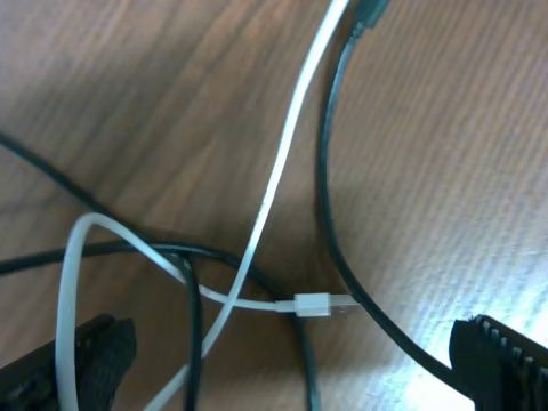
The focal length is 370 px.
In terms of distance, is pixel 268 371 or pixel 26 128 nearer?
pixel 268 371

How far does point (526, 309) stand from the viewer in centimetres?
14.5

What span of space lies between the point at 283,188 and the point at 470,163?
8.3cm

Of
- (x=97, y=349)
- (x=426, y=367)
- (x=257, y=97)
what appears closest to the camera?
(x=97, y=349)

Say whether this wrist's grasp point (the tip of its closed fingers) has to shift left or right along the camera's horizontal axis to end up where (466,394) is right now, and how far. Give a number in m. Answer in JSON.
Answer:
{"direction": "right", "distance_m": 0.042}

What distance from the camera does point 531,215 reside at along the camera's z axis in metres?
0.149

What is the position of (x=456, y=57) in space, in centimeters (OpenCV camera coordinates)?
(8.3, -6.7, 16.3)

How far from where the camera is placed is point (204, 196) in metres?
0.174

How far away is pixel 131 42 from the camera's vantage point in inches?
7.51

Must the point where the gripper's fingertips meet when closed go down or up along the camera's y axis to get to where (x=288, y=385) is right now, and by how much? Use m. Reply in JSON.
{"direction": "down", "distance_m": 0.042}

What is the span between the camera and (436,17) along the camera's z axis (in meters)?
0.167

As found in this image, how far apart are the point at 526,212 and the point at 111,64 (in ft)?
0.678

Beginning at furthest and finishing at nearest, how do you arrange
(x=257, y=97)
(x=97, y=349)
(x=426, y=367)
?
(x=257, y=97)
(x=426, y=367)
(x=97, y=349)

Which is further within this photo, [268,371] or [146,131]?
[146,131]

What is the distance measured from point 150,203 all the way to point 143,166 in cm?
1.9

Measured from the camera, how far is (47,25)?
7.89 inches

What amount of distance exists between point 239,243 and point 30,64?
147 millimetres

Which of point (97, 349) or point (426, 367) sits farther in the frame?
point (426, 367)

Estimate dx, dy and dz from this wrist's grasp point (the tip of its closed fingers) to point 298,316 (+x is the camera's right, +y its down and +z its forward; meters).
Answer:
(0.006, 0.014, 0.064)

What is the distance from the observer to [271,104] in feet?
0.572

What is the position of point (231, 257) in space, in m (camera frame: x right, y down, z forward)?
(-0.019, 0.023, 0.167)

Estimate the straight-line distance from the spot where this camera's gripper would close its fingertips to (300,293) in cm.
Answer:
6.6

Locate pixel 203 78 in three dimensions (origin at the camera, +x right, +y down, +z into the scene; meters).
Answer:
(-0.034, -0.062, 0.182)

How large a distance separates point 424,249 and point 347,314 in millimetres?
43

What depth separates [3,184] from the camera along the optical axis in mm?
192

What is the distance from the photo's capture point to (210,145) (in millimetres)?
176

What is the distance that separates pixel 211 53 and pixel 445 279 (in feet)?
0.493
